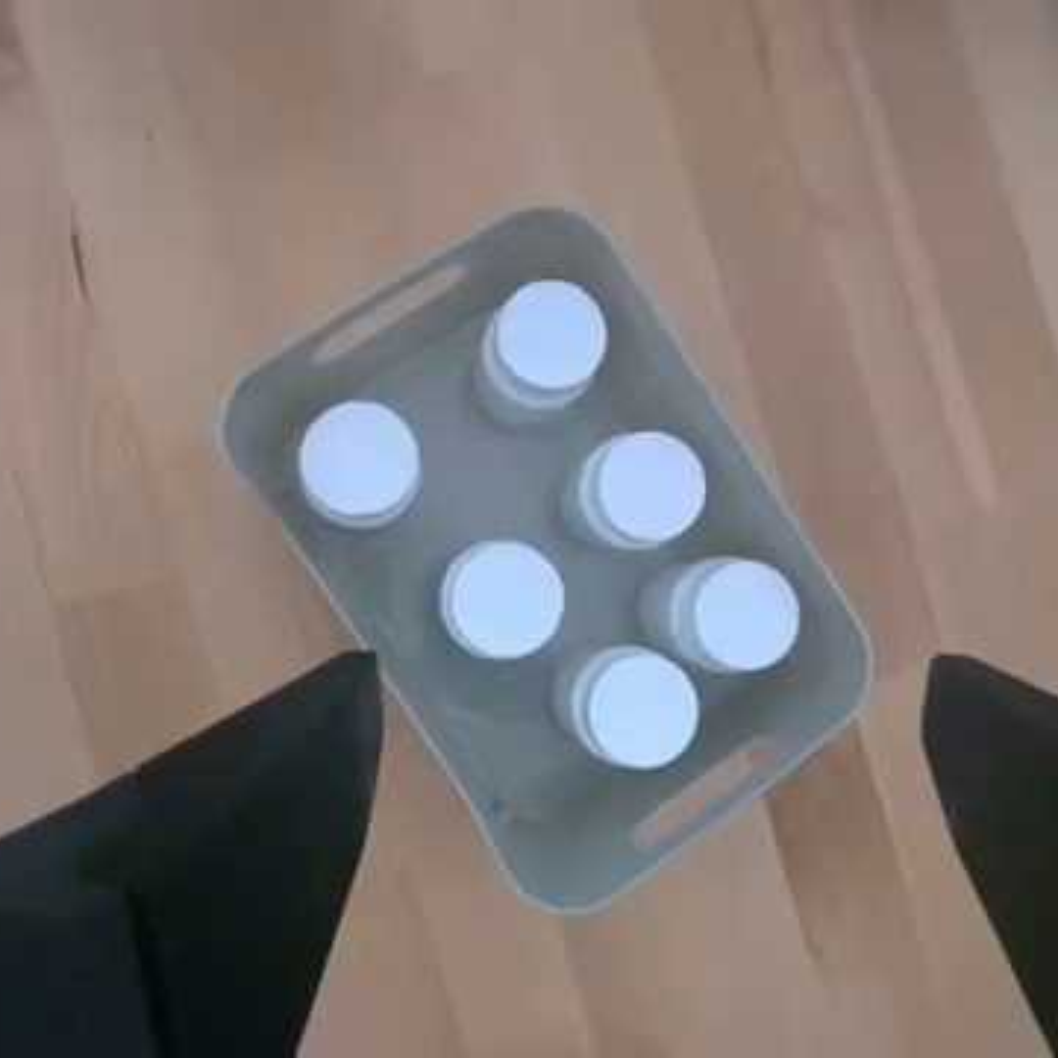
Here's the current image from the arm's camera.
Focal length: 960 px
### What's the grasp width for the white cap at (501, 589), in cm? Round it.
~4 centimetres.

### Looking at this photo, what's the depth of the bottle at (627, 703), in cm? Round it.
~30 centimetres.

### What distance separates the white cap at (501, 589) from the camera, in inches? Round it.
~12 inches.

